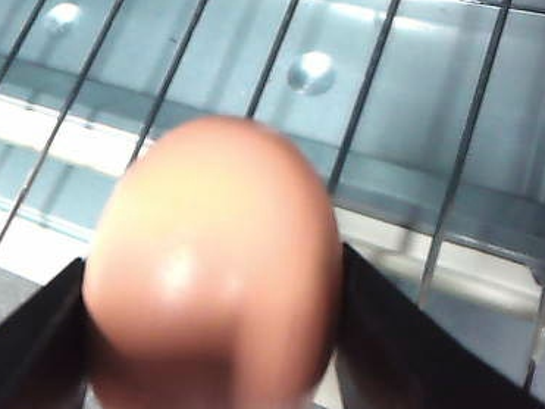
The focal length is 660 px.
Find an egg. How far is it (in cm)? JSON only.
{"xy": [212, 284], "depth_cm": 9.0}
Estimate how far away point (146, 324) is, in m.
0.091
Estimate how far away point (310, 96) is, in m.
0.210
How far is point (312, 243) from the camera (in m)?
0.097
